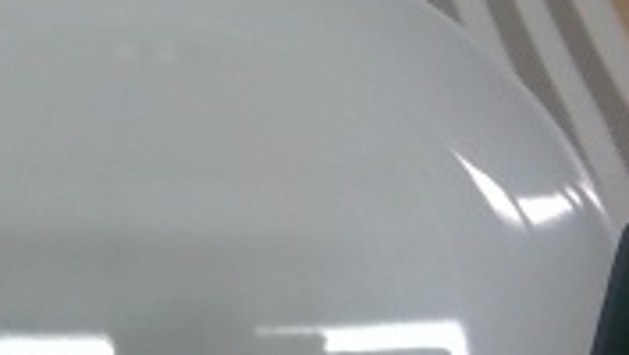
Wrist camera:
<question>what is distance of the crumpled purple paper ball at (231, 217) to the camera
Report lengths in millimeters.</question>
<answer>This photo doesn't show any crumpled purple paper ball.</answer>
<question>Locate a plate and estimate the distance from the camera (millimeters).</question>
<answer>(168, 150), 193 millimeters</answer>
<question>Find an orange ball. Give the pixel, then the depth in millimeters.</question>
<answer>I can't spot any orange ball.</answer>
